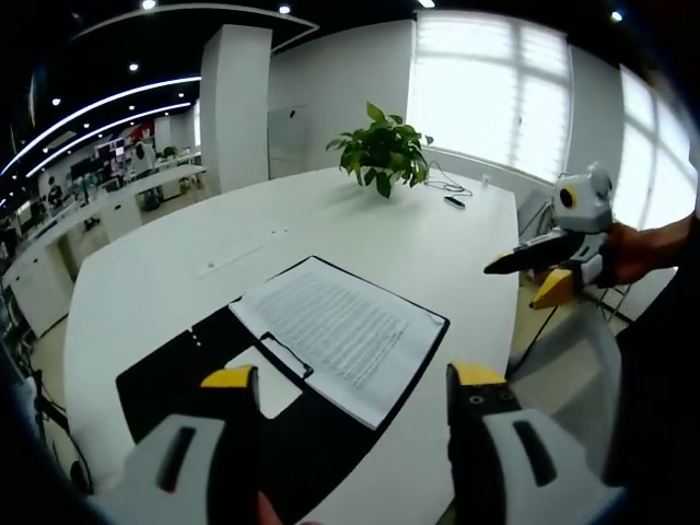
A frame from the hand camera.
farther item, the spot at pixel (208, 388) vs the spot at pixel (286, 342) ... the spot at pixel (286, 342)
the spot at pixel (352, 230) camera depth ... 638 mm
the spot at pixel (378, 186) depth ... 817 mm
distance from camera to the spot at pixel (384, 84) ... 2029 mm
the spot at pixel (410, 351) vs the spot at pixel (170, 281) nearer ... the spot at pixel (410, 351)
